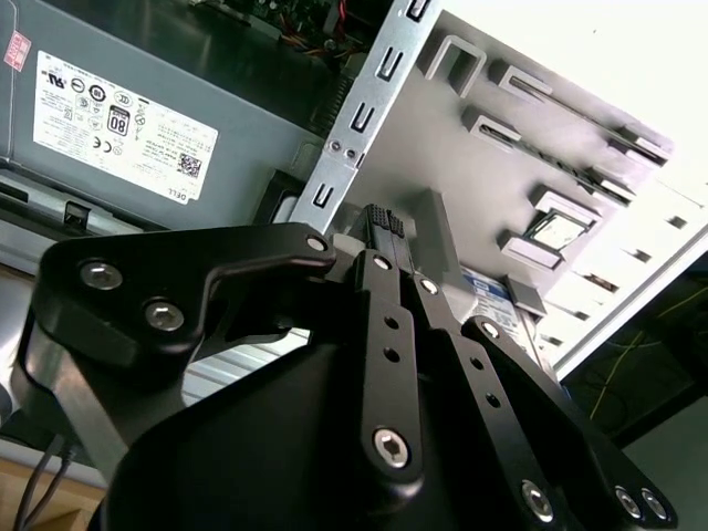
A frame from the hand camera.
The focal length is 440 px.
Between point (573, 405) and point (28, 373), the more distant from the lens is point (573, 405).
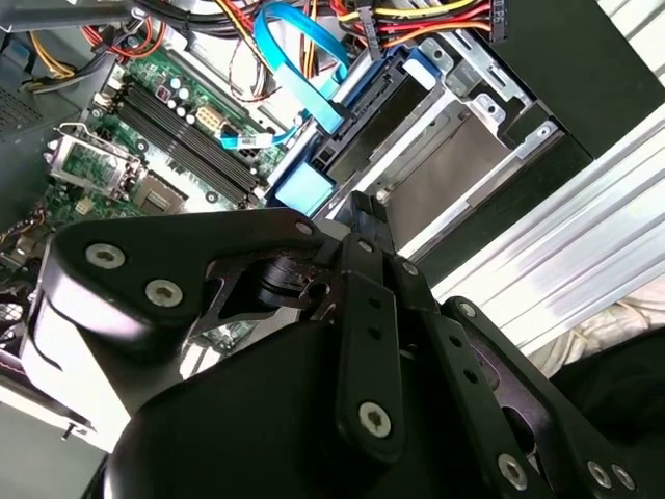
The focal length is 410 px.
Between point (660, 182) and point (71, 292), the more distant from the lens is point (660, 182).
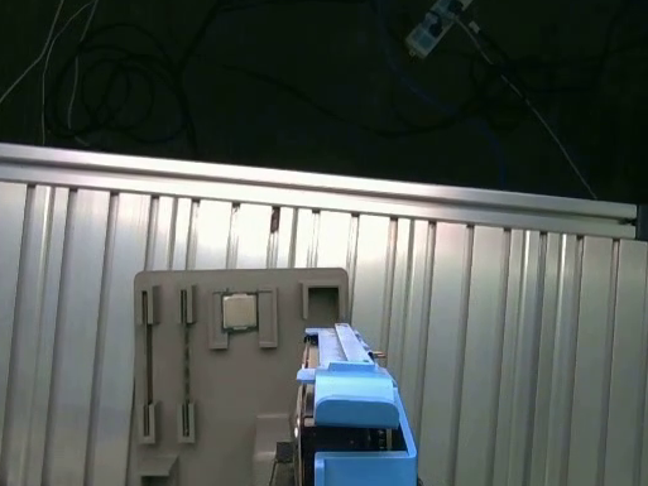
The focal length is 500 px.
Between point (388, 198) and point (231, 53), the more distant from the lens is point (231, 53).
